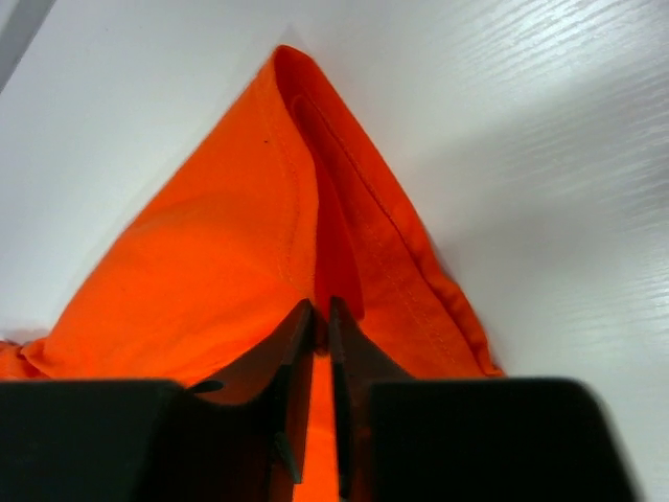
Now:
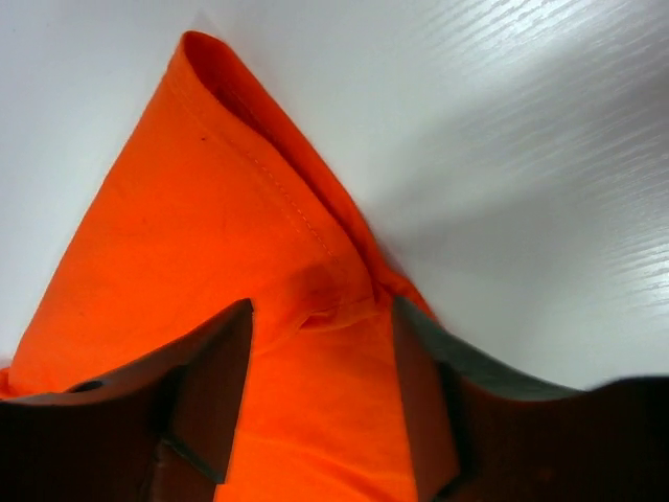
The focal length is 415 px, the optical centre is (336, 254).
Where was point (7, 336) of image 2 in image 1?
[49, 306]
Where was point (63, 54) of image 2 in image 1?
[155, 54]
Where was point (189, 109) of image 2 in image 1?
[271, 114]
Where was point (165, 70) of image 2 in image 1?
[254, 77]
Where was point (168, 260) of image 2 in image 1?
[226, 249]
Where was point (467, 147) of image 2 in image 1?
[526, 173]
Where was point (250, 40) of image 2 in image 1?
[336, 59]
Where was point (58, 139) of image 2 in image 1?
[135, 129]
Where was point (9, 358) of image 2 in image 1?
[46, 328]
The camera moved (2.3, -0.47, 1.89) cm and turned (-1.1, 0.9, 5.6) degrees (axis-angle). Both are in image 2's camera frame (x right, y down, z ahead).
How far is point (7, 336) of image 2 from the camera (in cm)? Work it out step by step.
In image 1: (49, 306)
Lens distortion: small
Without the rotation = (49, 306) rotated by (1.1, -0.9, -5.6) degrees = (46, 327)
Disparity in x = 46 - 7 = 39 px
Pixels from centre = 46 - 336 = -290 px
Depth = (focal length * move right - pixels from centre * move ahead) / disparity = (415 * 2.3 - (-290) * 1.89) / 39 = (954.5 - (-548.1)) / 39 = 1502.6 / 39 = 38.5 cm
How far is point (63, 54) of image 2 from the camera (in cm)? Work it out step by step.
In image 1: (155, 54)
Lens distortion: small
Without the rotation = (155, 54) rotated by (1.1, -0.9, -5.6) degrees = (126, 62)
Disparity in x = 126 - 63 = 63 px
Pixels from centre = 126 - 336 = -210 px
Depth = (focal length * move right - pixels from centre * move ahead) / disparity = (415 * 2.3 - (-210) * 1.89) / 63 = (954.5 - (-396.9)) / 63 = 1351.4 / 63 = 21.5 cm
